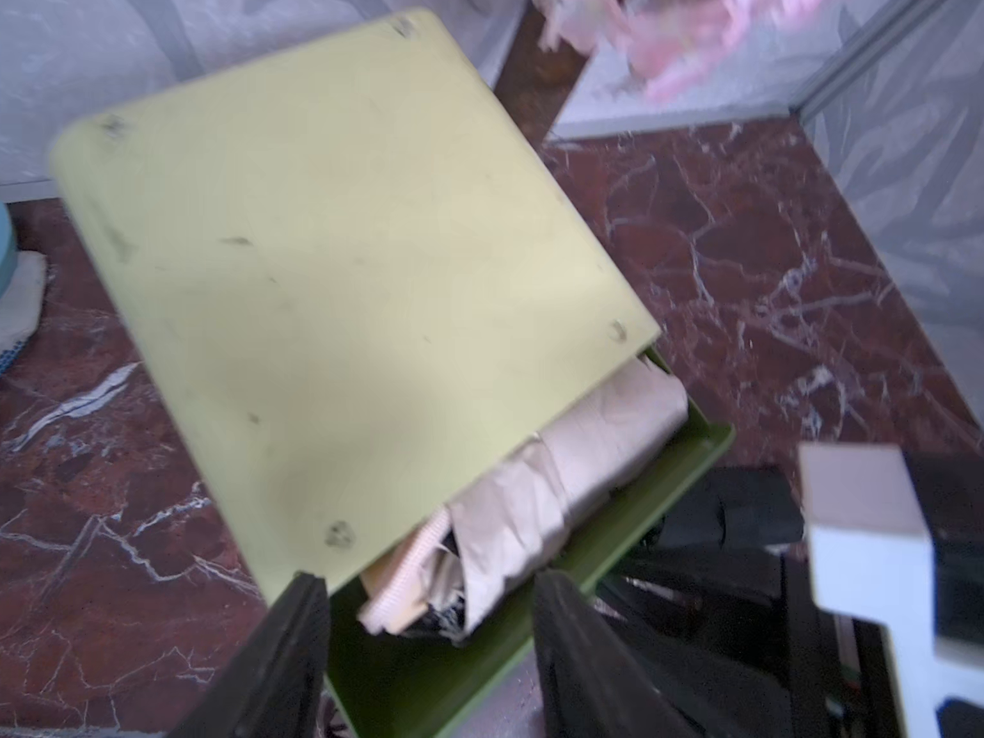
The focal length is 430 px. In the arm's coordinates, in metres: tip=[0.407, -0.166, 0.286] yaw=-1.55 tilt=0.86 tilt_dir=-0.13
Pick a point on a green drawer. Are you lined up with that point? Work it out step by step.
Green drawer: pixel (407, 688)
Where the gripper would land if it went straight down: (399, 572)
Error right in the picture ≈ 0.006 m
Error up in the picture ≈ -0.040 m
Picture right, in the arm's axes = (cos(yaw), sin(yaw)) = (cos(-1.55), sin(-1.55)) = (0.021, -1.000)
Picture up, in the arm's axes = (-sin(yaw), cos(yaw)) = (1.000, 0.021)
Move = error right * picture right + error up * picture up = 0.006 * (0.021, -1.000) + (-0.040) * (1.000, 0.021) = (-0.040, -0.007) m
Target = tip + move = (0.407, -0.166) + (-0.040, -0.007) = (0.367, -0.173) m
Length of the move = sqrt((-0.040)^2 + (-0.007)^2) = 0.041 m
Lined up (within 0.02 m)? 0.041 >= 0.02, so no
